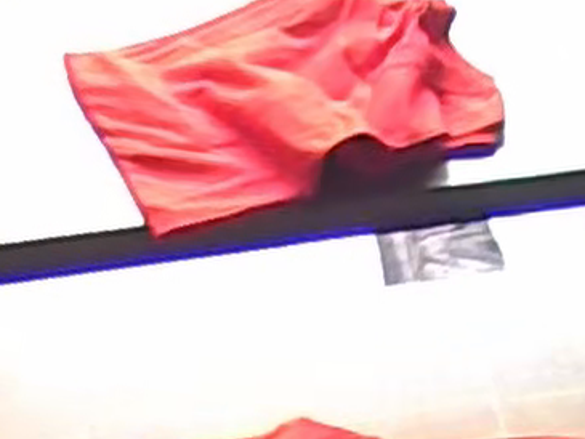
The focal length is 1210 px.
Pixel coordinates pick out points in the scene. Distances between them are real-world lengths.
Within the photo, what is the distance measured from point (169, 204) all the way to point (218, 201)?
1.18 inches

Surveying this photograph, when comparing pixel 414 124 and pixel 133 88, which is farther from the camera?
pixel 133 88

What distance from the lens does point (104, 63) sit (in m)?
0.875

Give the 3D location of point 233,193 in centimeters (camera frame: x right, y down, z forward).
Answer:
(-3.6, -1.6, 73.4)

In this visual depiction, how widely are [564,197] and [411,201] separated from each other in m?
0.104

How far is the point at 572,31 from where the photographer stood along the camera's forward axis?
1.155 metres

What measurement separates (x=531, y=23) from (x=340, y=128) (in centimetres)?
46.4

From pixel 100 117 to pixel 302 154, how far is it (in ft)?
0.514

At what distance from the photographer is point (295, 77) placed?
0.815 metres

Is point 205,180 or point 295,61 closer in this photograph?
point 205,180

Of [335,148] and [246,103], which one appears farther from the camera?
[246,103]

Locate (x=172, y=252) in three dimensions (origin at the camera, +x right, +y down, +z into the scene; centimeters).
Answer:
(-7.6, 2.1, 77.4)

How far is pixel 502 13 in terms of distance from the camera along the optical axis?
1.128m

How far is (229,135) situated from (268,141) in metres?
0.033

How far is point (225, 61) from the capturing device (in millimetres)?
840

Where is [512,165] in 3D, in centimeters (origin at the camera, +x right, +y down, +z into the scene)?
(14.2, -3.5, 78.3)

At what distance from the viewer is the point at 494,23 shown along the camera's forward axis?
1.118 m

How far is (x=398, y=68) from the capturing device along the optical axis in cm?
78.6

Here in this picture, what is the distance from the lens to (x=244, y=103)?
0.794 meters

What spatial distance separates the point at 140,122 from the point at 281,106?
99 millimetres

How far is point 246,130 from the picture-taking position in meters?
0.779
